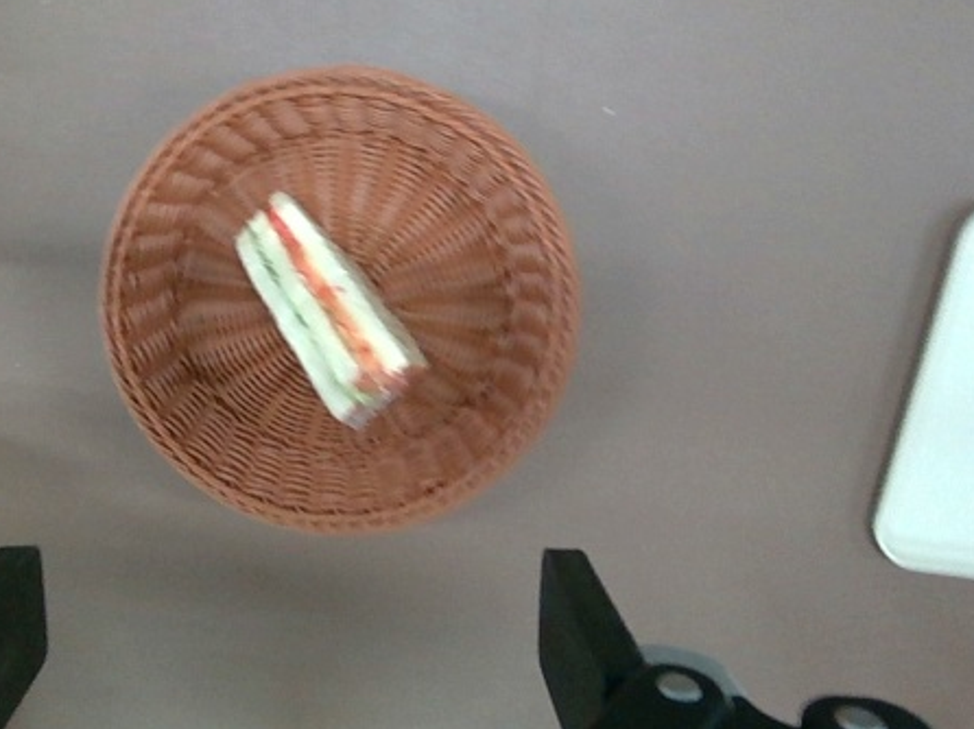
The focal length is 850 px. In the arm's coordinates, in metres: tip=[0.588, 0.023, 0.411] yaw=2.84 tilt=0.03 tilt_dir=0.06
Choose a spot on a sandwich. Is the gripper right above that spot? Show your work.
Sandwich: pixel (328, 313)
Going straight down, the gripper lands at: (352, 283)
Gap right in the picture ≈ -0.013 m
Gap up in the picture ≈ -0.016 m
Picture right, in the arm's axes = (cos(yaw), sin(yaw)) = (cos(2.84), sin(2.84)) = (-0.955, 0.297)
Picture up, in the arm's axes = (-sin(yaw), cos(yaw)) = (-0.297, -0.955)
Move = gap right × picture right + gap up × picture up = -0.013 × (-0.955, 0.297) + (-0.016) × (-0.297, -0.955) = (0.017, 0.011) m
New position = tip + move = (0.588, 0.023) + (0.017, 0.011) = (0.605, 0.034) m
Length of the move = √(0.017² + 0.011²) = 0.02025 m
Lined up (within 0.02 m)? 0.02025 ≥ 0.02, so no
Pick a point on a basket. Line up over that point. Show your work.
Basket: pixel (184, 413)
Going straight down, the gripper lands at: (352, 283)
Gap right in the picture ≈ -0.114 m
Gap up in the picture ≈ -0.095 m
Picture right, in the arm's axes = (cos(yaw), sin(yaw)) = (cos(2.84), sin(2.84)) = (-0.955, 0.297)
Picture up, in the arm's axes = (-sin(yaw), cos(yaw)) = (-0.297, -0.955)
Move = gap right × picture right + gap up × picture up = -0.114 × (-0.955, 0.297) + (-0.095) × (-0.297, -0.955) = (0.137, 0.057) m
New position = tip + move = (0.588, 0.023) + (0.137, 0.057) = (0.725, 0.080) m
Length of the move = √(0.137² + 0.057²) = 0.148 m
Lined up before the move (within 0.02 m)? 0.148 ≥ 0.02, so no
